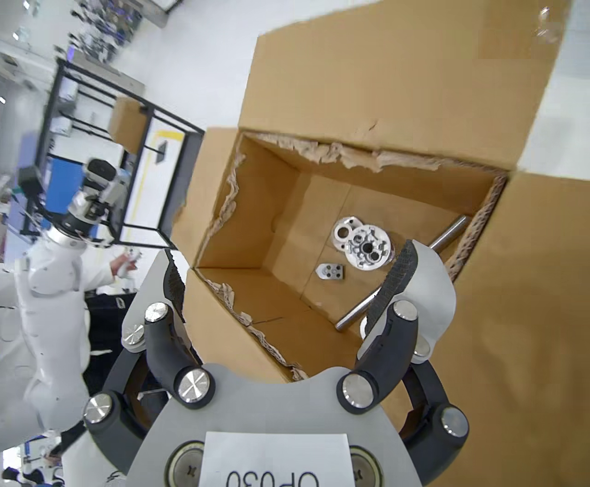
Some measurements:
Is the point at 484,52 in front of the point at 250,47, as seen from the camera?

Yes

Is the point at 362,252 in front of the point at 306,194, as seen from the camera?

Yes

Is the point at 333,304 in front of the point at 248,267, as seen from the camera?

Yes

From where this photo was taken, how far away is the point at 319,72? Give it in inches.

Around 8.9 in

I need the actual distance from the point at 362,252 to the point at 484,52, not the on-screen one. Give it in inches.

Around 9.3 in

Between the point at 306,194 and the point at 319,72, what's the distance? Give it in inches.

Around 8.4 in

